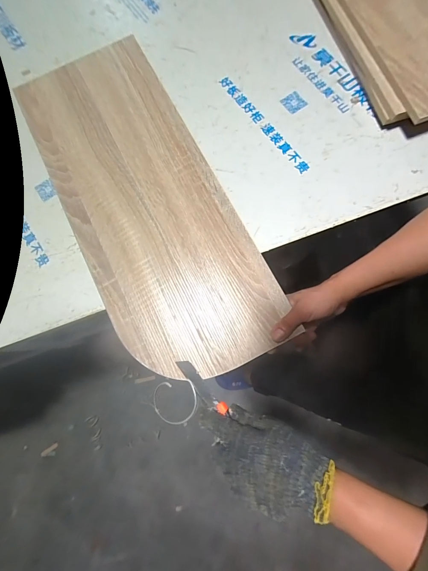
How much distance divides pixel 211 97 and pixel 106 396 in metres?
1.197

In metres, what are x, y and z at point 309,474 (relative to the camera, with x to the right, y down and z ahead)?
(0.100, 0.197, 0.287)

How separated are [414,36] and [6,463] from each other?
1.831 meters

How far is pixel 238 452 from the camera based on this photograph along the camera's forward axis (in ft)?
1.012

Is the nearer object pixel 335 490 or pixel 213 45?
pixel 335 490

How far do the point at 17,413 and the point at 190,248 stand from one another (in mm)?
1270

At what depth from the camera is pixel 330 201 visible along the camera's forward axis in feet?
1.399

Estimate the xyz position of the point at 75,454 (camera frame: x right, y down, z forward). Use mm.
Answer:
(-571, 700, 1133)

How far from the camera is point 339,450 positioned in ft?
3.535

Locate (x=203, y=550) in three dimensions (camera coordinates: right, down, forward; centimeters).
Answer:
(-3.8, 100.8, 104.4)

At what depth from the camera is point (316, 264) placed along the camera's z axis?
51.4 centimetres

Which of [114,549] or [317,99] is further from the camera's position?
[114,549]

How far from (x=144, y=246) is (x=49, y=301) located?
168mm

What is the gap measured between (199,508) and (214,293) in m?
1.086

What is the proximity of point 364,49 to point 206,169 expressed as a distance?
0.318 meters

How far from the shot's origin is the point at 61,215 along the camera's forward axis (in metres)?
0.446

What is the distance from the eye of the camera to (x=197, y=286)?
0.398m

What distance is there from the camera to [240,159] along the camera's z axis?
0.449 m

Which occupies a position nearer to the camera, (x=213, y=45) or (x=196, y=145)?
(x=196, y=145)

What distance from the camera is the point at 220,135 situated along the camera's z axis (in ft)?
1.513

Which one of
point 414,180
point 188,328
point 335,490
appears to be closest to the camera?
point 335,490

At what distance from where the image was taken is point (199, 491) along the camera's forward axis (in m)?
1.089

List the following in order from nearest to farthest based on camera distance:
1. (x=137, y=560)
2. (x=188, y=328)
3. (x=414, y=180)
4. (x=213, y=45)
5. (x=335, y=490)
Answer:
(x=335, y=490) < (x=188, y=328) < (x=414, y=180) < (x=213, y=45) < (x=137, y=560)
